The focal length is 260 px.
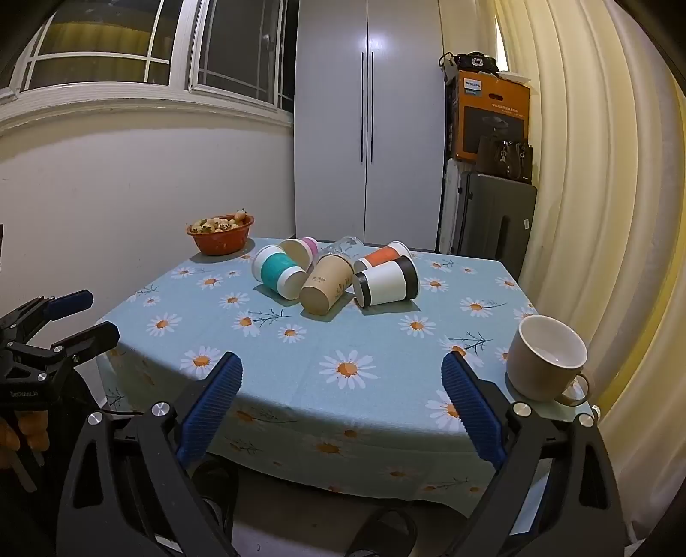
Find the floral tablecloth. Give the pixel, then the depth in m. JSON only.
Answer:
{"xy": [300, 364], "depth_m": 0.304}

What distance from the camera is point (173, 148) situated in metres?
0.713

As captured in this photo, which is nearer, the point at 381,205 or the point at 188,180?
the point at 188,180

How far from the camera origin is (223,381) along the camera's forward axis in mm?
92

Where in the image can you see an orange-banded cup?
[381, 257]

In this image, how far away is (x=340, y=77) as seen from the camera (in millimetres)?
1333

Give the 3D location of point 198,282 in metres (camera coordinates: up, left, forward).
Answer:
(0.004, 0.288, 0.486)

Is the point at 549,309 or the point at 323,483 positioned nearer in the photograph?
the point at 323,483

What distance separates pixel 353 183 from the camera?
165.9 cm

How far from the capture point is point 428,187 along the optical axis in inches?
61.18

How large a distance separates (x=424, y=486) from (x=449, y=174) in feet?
5.295

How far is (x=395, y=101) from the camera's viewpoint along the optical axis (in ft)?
4.413

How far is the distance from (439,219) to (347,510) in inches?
65.30

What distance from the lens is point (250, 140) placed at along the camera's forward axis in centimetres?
118.3

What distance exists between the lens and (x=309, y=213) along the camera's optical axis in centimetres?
181.9

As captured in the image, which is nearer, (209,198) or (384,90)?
(209,198)

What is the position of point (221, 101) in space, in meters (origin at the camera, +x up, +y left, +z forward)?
(0.804, 0.520, 0.862)

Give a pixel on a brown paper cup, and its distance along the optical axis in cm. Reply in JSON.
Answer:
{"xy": [326, 282], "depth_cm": 38.3}

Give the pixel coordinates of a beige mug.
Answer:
(544,357)

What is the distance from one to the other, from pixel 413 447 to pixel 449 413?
50 millimetres

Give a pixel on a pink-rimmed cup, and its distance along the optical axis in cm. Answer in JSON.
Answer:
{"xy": [300, 250], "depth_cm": 49.3}

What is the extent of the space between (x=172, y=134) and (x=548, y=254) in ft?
5.355

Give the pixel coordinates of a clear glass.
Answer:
(343, 245)
